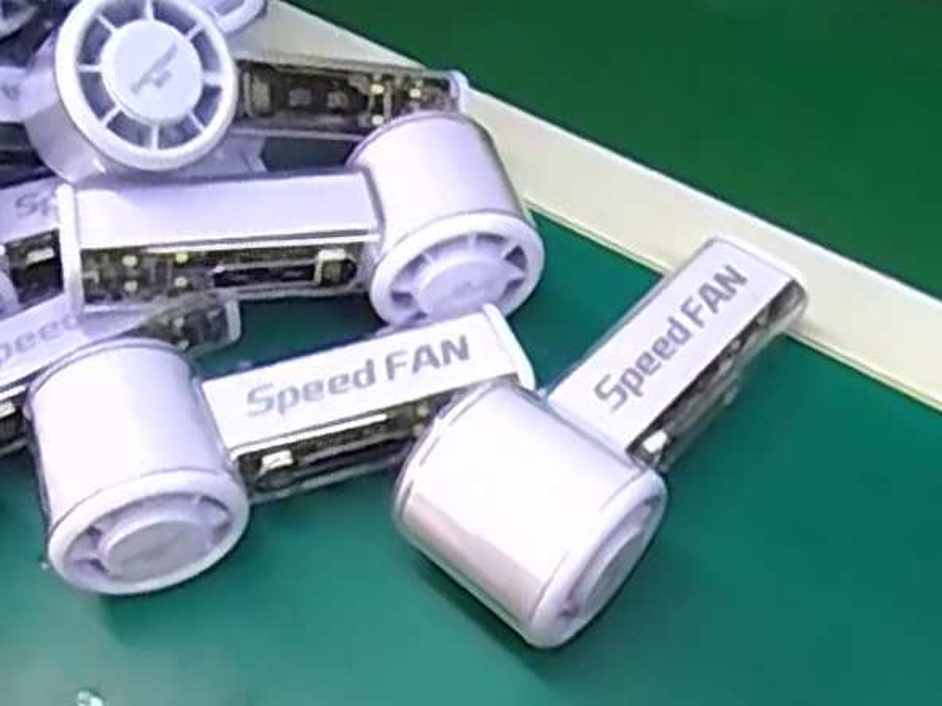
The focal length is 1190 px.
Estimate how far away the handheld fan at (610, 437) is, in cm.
35.8
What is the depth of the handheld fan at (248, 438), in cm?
36.6
